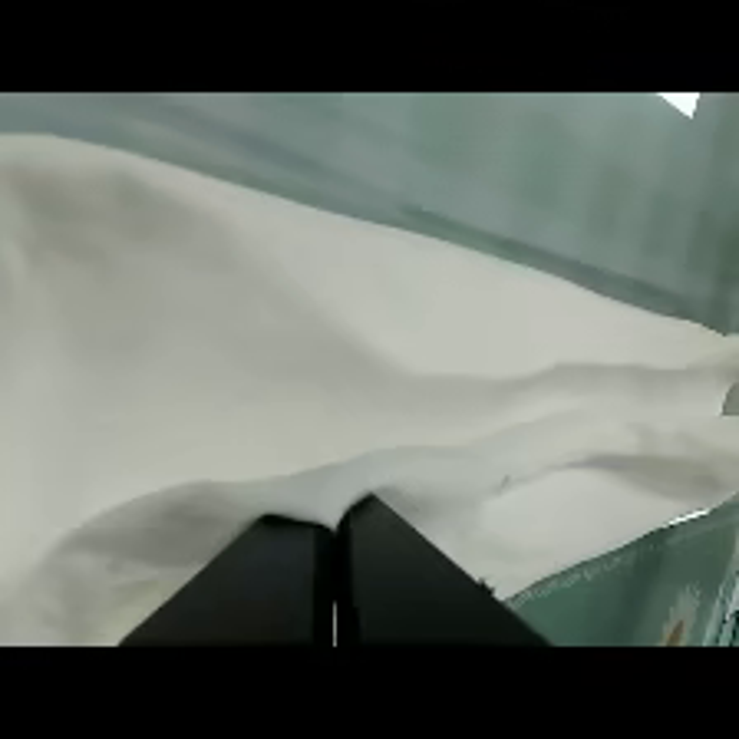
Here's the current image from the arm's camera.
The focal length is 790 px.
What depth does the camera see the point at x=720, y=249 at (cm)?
~56.8 cm
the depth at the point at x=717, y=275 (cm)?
~57.6 cm
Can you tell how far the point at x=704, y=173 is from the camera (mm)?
~515 mm
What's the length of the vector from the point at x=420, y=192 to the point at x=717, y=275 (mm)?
~354 mm
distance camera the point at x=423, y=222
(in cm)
~32.2 cm
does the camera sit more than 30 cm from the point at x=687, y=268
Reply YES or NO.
YES
